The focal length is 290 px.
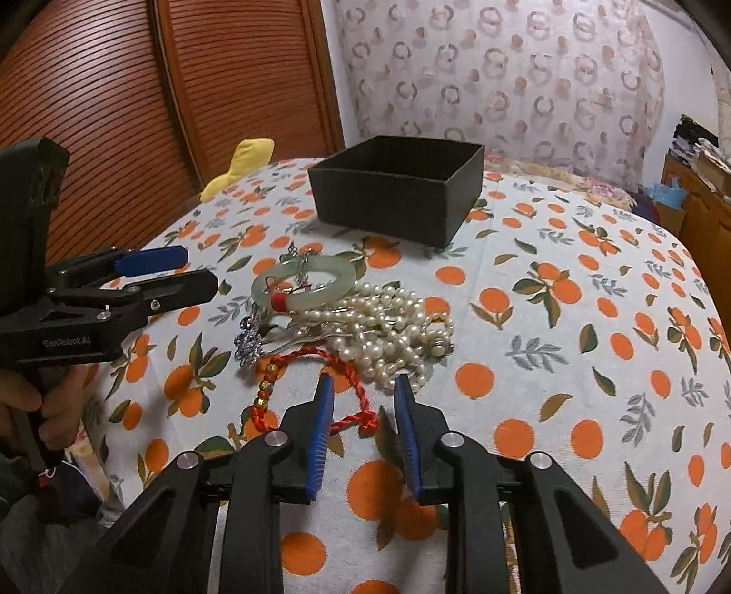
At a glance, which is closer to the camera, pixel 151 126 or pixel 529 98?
pixel 151 126

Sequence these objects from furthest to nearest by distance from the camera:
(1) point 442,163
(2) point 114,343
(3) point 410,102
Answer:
1. (3) point 410,102
2. (1) point 442,163
3. (2) point 114,343

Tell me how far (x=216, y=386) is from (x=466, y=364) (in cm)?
14.6

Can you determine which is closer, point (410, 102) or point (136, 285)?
point (136, 285)

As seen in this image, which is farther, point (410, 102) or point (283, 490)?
point (410, 102)

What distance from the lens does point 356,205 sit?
242mm

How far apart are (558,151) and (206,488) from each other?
2.247m

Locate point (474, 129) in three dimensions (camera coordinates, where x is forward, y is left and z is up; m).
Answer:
(1.723, -0.763, 1.191)

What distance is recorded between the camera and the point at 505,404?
0.127 m

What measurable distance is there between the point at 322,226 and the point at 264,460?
23.7 cm

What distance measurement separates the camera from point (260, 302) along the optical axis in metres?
0.174

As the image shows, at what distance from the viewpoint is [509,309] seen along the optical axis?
0.171 meters

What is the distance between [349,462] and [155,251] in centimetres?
19.5

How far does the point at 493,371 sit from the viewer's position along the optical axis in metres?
0.142

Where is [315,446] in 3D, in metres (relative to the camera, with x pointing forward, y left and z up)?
(0.077, 0.015, -0.044)

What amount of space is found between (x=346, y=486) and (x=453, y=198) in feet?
0.644

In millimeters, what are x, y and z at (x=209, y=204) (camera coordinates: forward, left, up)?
(390, 239, 145)

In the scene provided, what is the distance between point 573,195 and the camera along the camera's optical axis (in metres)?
0.288

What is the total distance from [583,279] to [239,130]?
105.6 cm

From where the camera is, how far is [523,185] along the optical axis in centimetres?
31.0

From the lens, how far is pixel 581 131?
1.305m

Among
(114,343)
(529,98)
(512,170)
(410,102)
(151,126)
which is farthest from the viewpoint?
(410,102)

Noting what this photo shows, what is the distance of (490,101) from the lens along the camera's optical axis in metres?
1.526
